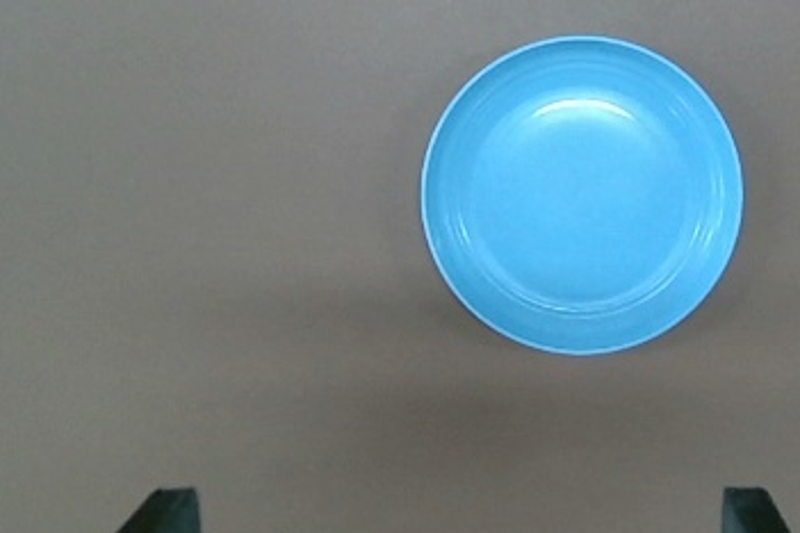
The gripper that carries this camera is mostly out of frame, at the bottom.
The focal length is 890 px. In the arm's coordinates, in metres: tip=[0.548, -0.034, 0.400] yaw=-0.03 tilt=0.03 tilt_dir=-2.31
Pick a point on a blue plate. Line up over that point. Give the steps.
Blue plate: pixel (582, 174)
Going straight down, the gripper lands at: (518, 201)
Offset right in the picture ≈ 0.041 m
Offset up in the picture ≈ 0.016 m
Picture right, in the arm's axes = (cos(yaw), sin(yaw)) = (cos(-0.03), sin(-0.03)) = (1.000, -0.030)
Picture up, in the arm's axes = (-sin(yaw), cos(yaw)) = (0.030, 1.000)
Move = offset right × picture right + offset up × picture up = 0.041 × (1.000, -0.030) + 0.016 × (0.030, 1.000) = (0.041, 0.015) m
Goal = tip + move = (0.548, -0.034) + (0.041, 0.015) = (0.589, -0.019) m
Length of the move = √(0.041² + 0.015²) = 0.044 m
Already lined up (within 0.02 m)? 0.044 ≥ 0.02, so no
